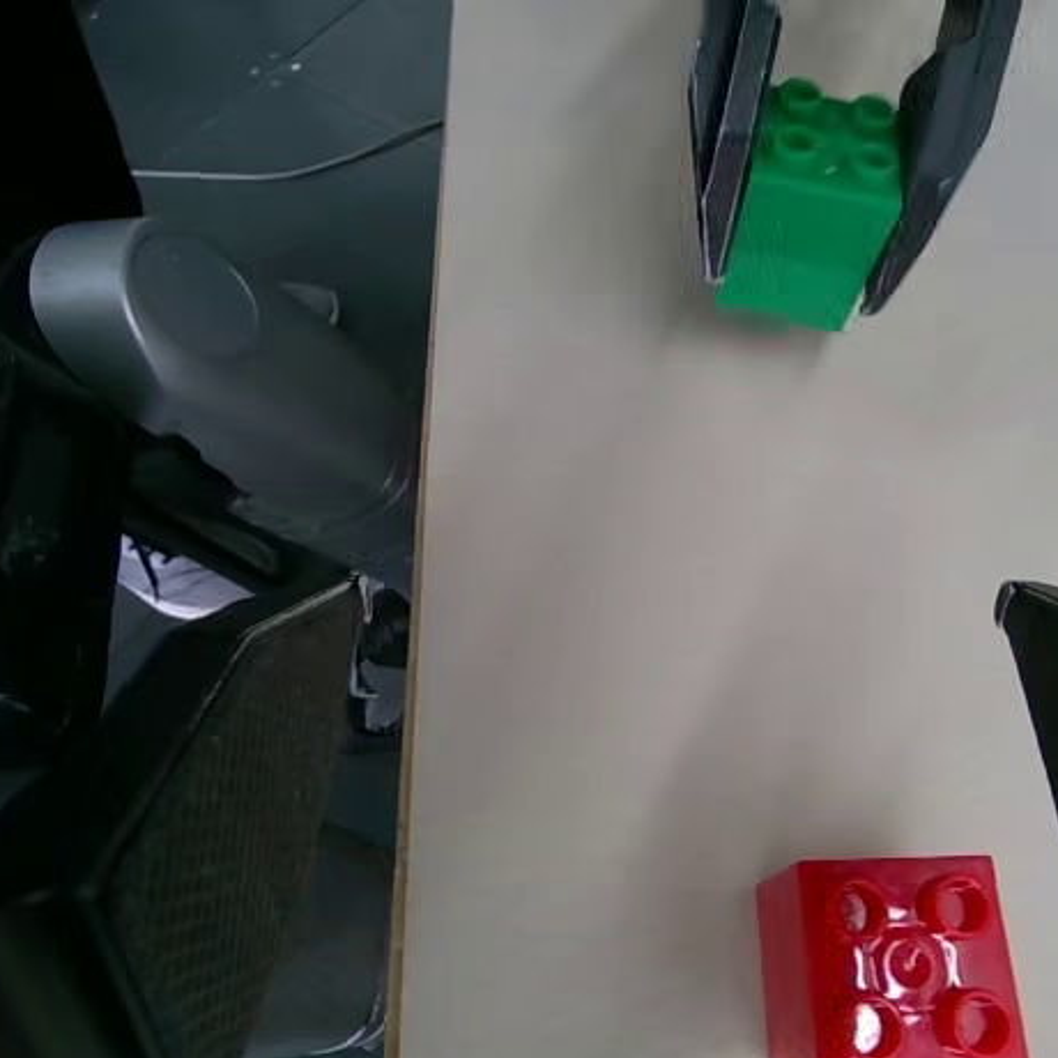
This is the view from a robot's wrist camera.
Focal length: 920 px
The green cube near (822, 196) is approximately 1.1 in in width.
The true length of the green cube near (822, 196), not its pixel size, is 1.7 in.
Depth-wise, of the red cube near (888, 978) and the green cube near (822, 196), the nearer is the red cube.
